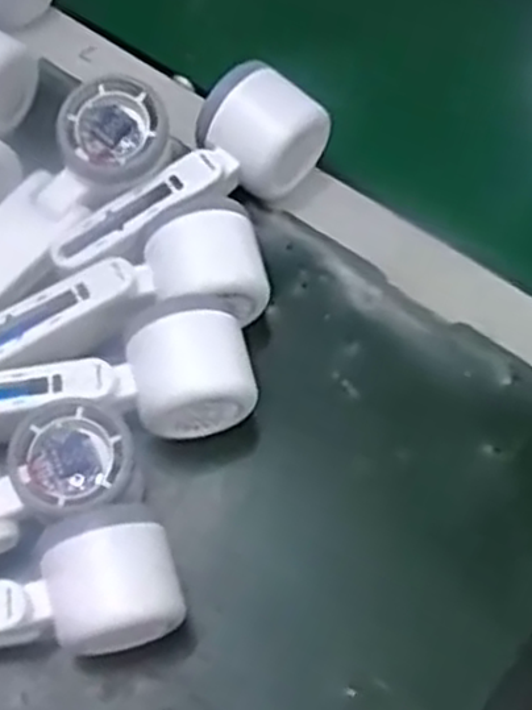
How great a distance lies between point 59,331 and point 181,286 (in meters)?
0.06

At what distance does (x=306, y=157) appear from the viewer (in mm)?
510

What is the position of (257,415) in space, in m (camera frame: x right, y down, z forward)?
(-0.005, 0.032, 0.461)

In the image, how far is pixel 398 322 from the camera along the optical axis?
485 mm

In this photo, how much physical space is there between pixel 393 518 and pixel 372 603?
4.3cm

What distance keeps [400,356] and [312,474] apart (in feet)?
0.26

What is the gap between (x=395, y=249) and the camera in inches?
19.62

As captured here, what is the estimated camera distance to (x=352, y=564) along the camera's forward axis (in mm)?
428

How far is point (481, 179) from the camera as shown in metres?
0.93

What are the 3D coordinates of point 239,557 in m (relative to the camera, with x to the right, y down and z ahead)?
(-0.014, 0.098, 0.426)

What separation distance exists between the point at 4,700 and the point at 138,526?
0.11 m

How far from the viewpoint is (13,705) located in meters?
0.39

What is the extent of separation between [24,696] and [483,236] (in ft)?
2.33

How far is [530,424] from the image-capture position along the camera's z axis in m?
0.46

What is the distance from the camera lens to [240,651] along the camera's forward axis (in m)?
0.41

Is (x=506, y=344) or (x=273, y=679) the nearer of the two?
(x=273, y=679)

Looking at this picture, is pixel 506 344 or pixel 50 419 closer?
pixel 50 419

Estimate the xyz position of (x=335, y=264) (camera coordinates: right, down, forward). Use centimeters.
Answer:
(3.6, -4.8, 50.2)

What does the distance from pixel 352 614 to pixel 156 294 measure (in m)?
0.18

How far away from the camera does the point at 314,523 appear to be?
43.6 cm
